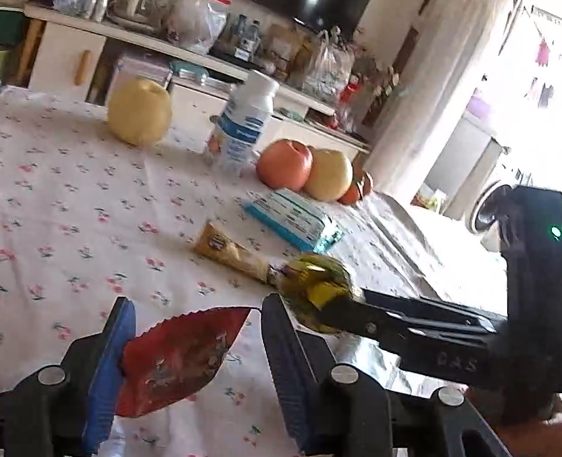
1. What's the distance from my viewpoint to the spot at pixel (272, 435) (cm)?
In camera coordinates, the spot at pixel (272, 435) has a depth of 19.9 cm.
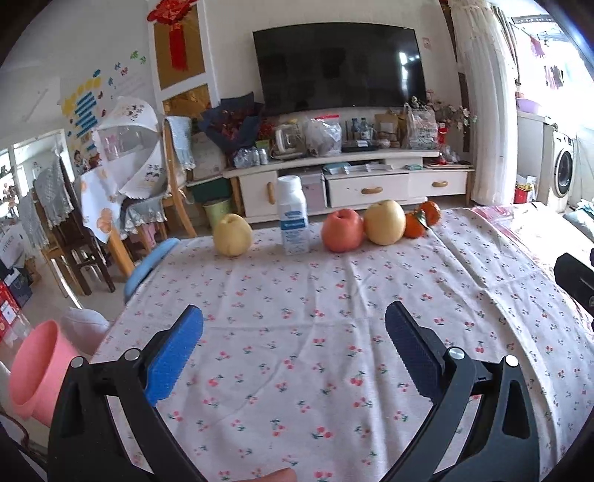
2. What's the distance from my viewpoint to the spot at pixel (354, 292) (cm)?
In camera coordinates, the spot at pixel (354, 292) has a depth of 30.4 cm.
